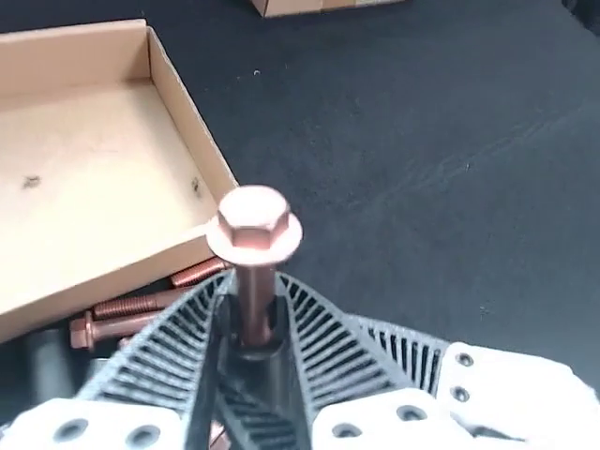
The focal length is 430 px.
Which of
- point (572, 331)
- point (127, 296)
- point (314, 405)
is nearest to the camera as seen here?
point (314, 405)

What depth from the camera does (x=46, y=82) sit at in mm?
257

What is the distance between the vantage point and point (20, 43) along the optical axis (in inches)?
9.34

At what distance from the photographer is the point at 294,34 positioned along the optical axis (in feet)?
1.10

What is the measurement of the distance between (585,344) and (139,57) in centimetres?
33.9

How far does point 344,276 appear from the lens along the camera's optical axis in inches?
10.01

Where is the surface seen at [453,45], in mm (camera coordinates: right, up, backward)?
(142, 152, -375)

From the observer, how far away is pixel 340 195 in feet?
0.92

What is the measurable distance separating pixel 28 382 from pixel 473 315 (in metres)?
0.24

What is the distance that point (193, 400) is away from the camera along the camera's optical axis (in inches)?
3.13

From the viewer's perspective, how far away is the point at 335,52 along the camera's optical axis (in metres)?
0.34

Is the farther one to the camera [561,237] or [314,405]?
[561,237]

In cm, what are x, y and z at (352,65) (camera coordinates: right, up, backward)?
(4.8, 12.1, -33.6)

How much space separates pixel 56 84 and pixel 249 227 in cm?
23.2

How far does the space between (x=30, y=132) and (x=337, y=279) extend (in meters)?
0.20

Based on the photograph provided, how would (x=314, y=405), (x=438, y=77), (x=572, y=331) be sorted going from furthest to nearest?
1. (x=438, y=77)
2. (x=572, y=331)
3. (x=314, y=405)

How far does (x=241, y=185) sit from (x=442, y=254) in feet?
0.45

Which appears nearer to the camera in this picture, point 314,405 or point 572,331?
point 314,405

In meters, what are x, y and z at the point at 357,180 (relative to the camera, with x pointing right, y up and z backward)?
(0.045, 0.026, -0.288)

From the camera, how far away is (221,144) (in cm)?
27.4

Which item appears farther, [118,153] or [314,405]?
[118,153]

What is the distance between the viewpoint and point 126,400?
0.08 m

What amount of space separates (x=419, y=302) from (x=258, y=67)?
0.20 metres
